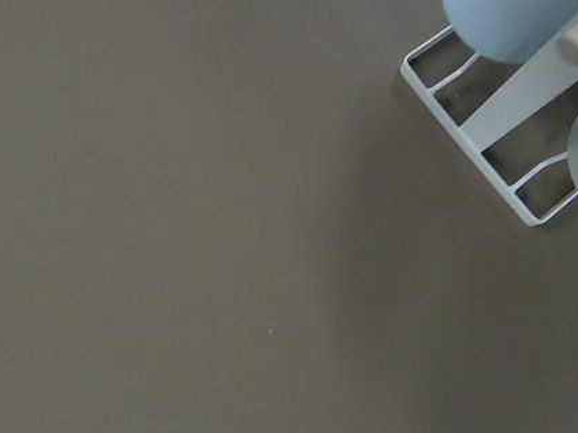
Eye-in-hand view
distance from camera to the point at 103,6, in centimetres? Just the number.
39.8
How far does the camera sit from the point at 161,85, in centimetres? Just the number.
39.1
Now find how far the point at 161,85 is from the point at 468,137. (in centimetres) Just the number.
18.8
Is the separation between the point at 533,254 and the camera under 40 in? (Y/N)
Y
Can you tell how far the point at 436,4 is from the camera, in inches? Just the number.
15.8
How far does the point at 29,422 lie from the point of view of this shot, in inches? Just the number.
14.2
